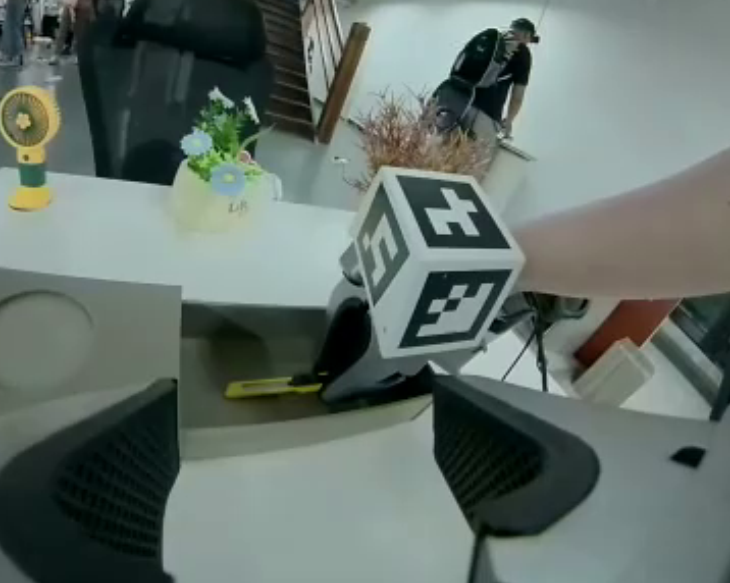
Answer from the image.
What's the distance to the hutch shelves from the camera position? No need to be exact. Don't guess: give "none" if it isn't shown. none
